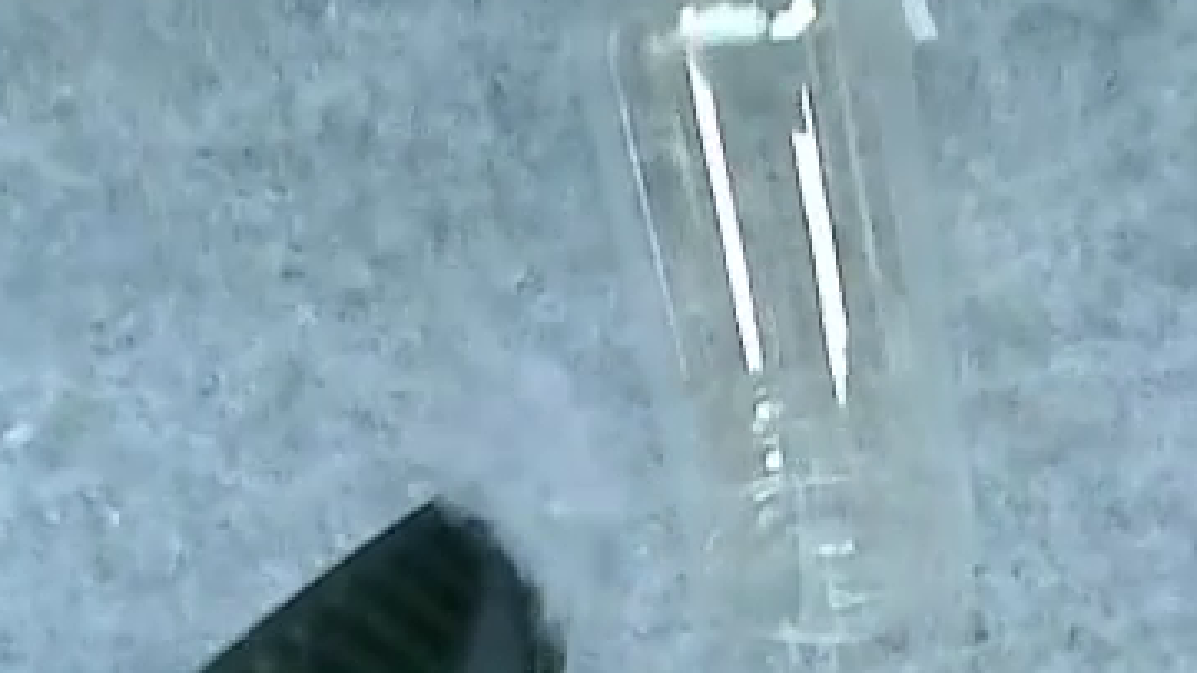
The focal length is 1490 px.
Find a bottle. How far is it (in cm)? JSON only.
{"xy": [747, 51], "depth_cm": 20.0}
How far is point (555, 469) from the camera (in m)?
0.229
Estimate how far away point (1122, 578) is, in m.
0.229
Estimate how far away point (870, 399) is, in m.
0.219
